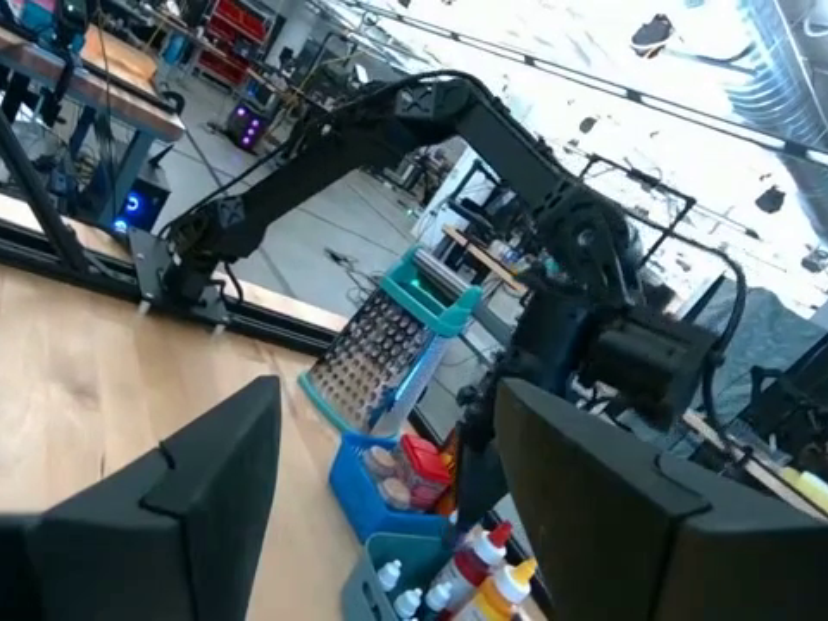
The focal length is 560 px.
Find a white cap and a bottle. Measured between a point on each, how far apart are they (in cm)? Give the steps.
White cap: at (388, 571), depth ≈ 47.6 cm
Bottle: at (466, 570), depth ≈ 49.6 cm
Offset in the image plane ≈ 7.1 cm
Depth offset = 49.6 - 47.6 = 2.0 cm
Straight-line distance = sqrt(offset in the image plane^2 + depth offset^2) = sqrt(7.1^2 + 2.0^2) = 7.4 cm
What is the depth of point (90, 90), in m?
1.66
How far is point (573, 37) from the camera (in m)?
4.55
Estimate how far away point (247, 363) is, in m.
0.74
